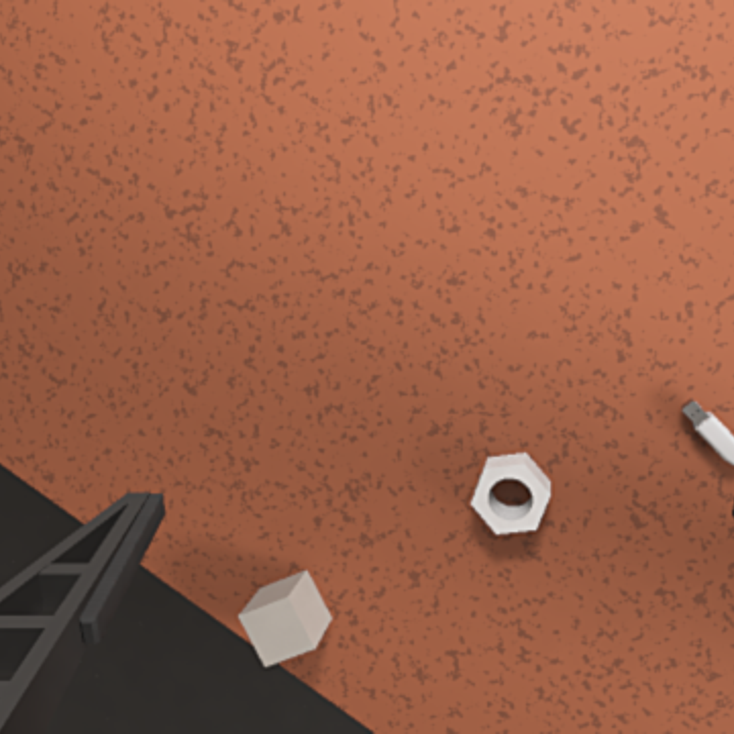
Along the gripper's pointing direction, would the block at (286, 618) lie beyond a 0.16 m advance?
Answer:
yep
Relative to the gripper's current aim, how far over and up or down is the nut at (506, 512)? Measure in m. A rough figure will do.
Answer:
right 0.05 m, down 0.17 m
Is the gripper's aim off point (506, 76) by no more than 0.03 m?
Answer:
nope
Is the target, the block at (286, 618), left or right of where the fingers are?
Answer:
left
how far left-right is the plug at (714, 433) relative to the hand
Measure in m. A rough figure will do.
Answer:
right 0.16 m
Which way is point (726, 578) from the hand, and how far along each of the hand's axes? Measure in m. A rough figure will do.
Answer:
right 0.18 m, down 0.20 m, forward 0.25 m
